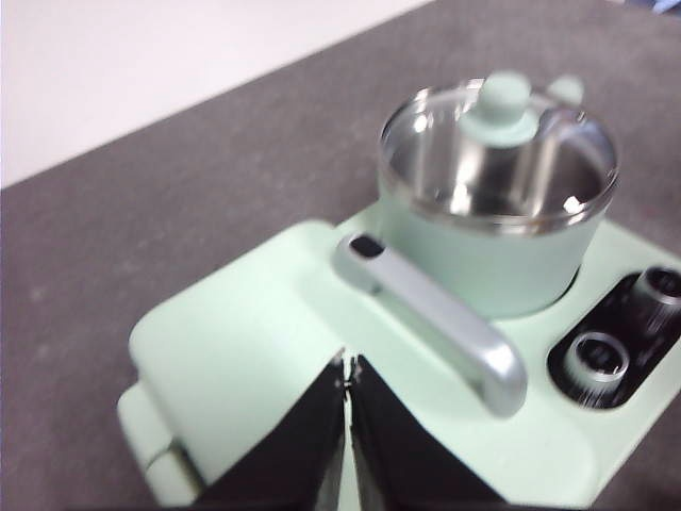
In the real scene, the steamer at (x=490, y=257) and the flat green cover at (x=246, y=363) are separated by 16.1 centimeters, point to point.
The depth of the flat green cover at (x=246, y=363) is 28.9 centimeters.
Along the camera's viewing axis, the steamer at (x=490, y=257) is 29.6 centimeters out.
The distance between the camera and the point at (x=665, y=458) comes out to 32.4 centimeters.
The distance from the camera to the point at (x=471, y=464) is 24.2 centimeters.
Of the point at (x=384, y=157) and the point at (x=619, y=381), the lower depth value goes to the point at (x=619, y=381).
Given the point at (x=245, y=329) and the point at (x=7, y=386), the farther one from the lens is the point at (x=7, y=386).
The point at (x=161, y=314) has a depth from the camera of 31.7 centimeters.
